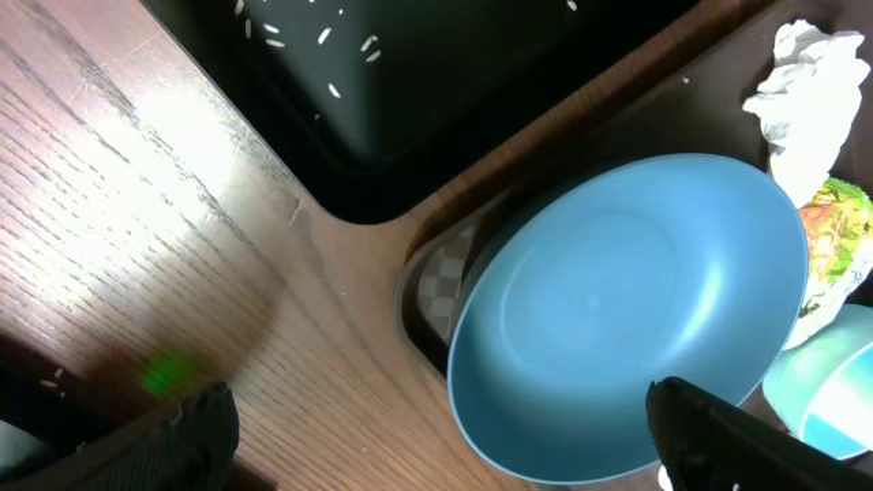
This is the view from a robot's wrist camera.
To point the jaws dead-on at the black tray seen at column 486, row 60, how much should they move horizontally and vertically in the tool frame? Right 2.1 centimetres, up 6.0 centimetres
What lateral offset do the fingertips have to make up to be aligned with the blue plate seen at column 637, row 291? Right 12.1 centimetres
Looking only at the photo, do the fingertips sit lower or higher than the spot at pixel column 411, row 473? Higher
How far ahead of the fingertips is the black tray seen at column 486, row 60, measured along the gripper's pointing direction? 14.5 centimetres
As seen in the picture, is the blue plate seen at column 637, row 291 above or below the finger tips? Above
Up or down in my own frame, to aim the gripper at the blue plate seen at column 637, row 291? Down
